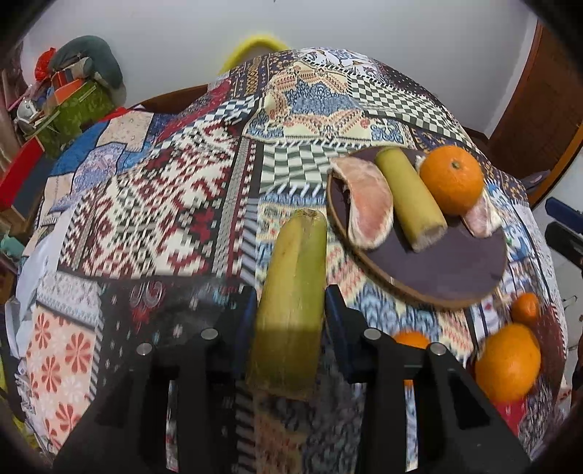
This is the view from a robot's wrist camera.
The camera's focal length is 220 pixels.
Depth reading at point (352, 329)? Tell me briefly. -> Looks like 8.2 cm.
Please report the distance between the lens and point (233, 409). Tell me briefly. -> Somewhere near 9.0 cm.
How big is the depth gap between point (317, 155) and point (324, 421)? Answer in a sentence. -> My estimate is 15.0 cm.
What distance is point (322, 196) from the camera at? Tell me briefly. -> Maybe 18.9 cm.
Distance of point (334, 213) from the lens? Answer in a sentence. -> I'd say 16.4 cm.
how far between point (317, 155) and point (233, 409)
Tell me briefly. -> Roughly 24.6 cm in a straight line.
